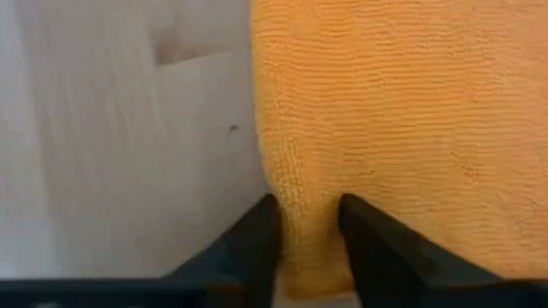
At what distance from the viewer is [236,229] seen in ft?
0.253

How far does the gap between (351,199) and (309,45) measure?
49 millimetres

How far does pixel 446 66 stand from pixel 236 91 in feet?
0.218

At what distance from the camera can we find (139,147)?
0.348ft

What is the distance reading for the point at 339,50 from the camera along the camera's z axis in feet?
0.335

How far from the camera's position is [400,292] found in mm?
73

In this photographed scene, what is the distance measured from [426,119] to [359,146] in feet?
0.074

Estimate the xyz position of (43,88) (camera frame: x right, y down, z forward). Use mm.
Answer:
(-75, -22, 109)

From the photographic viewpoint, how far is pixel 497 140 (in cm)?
9.8

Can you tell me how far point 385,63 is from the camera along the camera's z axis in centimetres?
10.1

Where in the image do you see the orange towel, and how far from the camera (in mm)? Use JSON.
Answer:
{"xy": [307, 232], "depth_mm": 95}

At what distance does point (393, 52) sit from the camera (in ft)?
0.332

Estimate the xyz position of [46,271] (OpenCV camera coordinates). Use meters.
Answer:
(-0.072, 0.037, 0.106)

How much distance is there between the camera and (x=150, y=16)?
10.8cm

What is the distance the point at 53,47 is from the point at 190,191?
0.216ft
